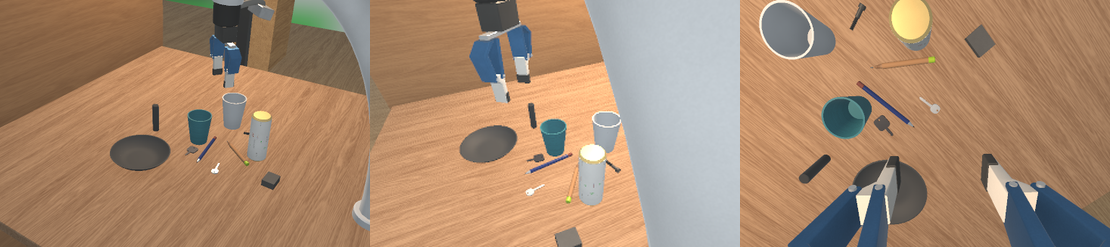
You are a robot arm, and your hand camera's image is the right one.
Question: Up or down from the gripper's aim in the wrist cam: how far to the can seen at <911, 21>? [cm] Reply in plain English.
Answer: Offset is 12.5 cm up.

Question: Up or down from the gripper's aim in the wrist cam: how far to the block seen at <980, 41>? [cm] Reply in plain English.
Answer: Offset is 11.4 cm up.

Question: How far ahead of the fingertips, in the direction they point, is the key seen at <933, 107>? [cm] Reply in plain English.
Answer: I'd say 25.8 cm.

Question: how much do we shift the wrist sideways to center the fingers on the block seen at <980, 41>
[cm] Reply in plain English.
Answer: Approximately 8.2 cm right.

